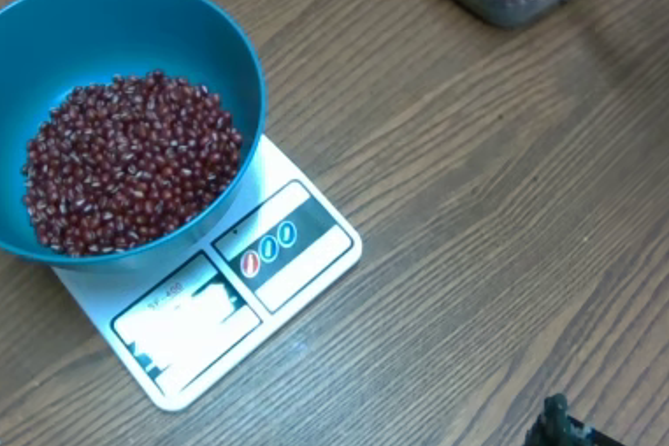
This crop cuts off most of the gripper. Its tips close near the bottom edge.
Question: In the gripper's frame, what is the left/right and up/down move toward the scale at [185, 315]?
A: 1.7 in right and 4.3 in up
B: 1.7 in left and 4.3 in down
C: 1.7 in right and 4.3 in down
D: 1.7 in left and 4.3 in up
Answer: B

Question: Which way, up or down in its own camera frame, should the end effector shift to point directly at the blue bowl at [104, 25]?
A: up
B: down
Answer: A

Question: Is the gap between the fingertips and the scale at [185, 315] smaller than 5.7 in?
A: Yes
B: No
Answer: B

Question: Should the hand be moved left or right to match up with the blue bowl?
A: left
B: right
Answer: A

